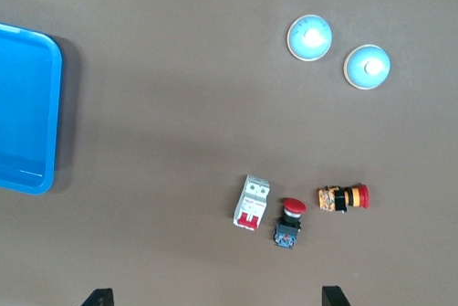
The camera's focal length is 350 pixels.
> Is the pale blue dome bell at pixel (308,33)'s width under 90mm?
yes
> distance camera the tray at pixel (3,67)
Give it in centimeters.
56.1
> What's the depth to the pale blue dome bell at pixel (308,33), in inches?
19.0
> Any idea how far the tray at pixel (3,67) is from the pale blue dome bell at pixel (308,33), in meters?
0.482
